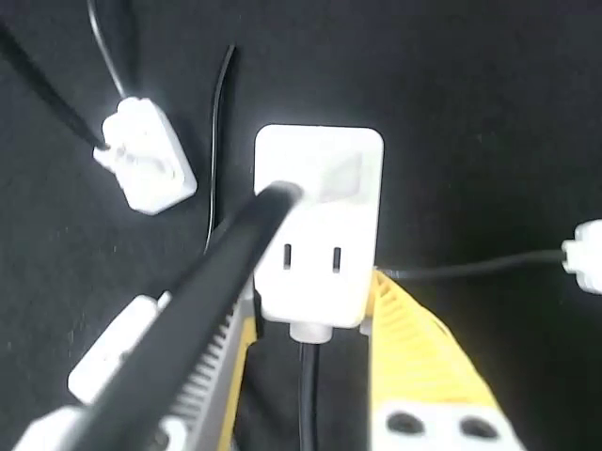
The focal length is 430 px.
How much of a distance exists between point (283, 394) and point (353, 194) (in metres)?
0.13

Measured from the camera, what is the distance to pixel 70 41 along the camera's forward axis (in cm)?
23.7

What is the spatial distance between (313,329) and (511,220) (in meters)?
0.12

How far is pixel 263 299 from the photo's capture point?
114 mm

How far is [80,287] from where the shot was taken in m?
0.22

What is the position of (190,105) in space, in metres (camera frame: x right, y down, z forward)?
(-0.052, -0.060, 0.222)

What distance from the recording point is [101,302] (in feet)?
0.71

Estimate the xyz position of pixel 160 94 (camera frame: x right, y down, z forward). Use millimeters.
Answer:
(-69, -66, 225)

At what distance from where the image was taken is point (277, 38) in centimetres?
21.9

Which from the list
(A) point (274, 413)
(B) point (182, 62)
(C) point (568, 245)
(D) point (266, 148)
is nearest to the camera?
(D) point (266, 148)

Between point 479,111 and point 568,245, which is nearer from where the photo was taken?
point 568,245

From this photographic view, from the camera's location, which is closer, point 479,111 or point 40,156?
point 479,111

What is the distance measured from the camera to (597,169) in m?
0.19

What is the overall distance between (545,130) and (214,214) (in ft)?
0.52

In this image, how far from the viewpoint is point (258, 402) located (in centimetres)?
19.9

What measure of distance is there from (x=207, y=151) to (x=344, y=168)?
0.13 m

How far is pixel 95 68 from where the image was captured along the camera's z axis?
0.764 feet

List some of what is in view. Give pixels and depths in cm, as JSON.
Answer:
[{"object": "outlet socket", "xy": [314, 286], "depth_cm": 10.9}, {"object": "loose plug", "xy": [147, 170], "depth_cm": 19.7}]
